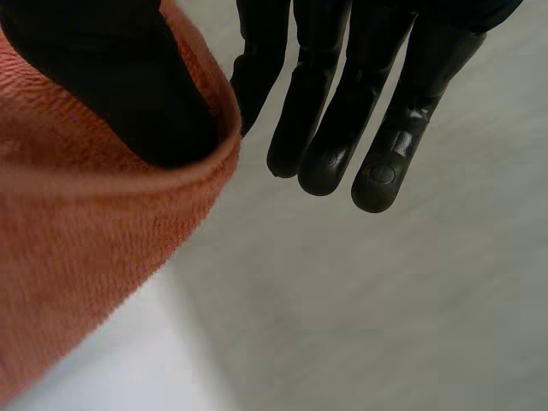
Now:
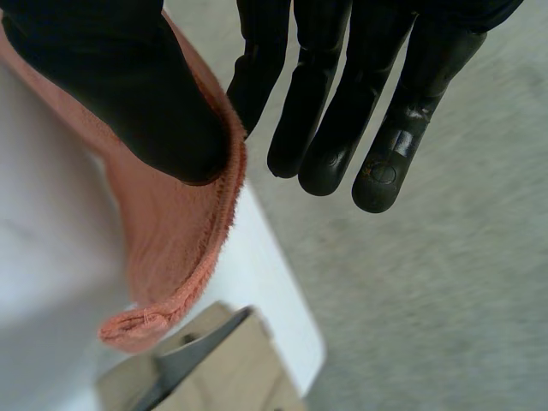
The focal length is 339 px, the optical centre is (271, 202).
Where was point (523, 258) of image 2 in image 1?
[522, 358]
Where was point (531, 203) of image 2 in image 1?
[523, 289]
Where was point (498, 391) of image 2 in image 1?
out of view
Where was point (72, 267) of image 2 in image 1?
out of view
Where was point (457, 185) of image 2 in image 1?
[437, 266]
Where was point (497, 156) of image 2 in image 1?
[480, 231]
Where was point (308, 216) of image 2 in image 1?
[250, 306]
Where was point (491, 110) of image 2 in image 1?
[469, 178]
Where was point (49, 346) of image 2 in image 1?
out of view
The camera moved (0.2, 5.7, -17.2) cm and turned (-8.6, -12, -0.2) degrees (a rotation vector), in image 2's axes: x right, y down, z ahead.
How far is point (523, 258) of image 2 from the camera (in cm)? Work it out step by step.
In image 1: (522, 358)
Lens distortion: small
With the camera's turn undone = (522, 358) rotated by (8.6, 12, 0.2) degrees = (631, 325)
Parallax in x = 631 - 523 = 108 px
Pixels from centre = 631 - 271 = 360 px
Depth = (focal length · move right - pixels from centre · move ahead) / parallax = (339 · 0.2 - 360 · (-17.2)) / 108 = (67.8 - (-6192)) / 108 = 6259.8 / 108 = 58.0 cm
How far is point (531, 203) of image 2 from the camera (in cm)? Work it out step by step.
In image 1: (523, 289)
Lens distortion: small
With the camera's turn undone = (523, 289) rotated by (8.6, 12, 0.2) degrees = (644, 250)
Parallax in x = 644 - 531 = 113 px
Pixels from centre = 644 - 271 = 373 px
Depth = (focal length · move right - pixels from centre · move ahead) / parallax = (339 · 0.2 - 373 · (-17.2)) / 113 = (67.8 - (-6415.6)) / 113 = 6483.4 / 113 = 57.4 cm
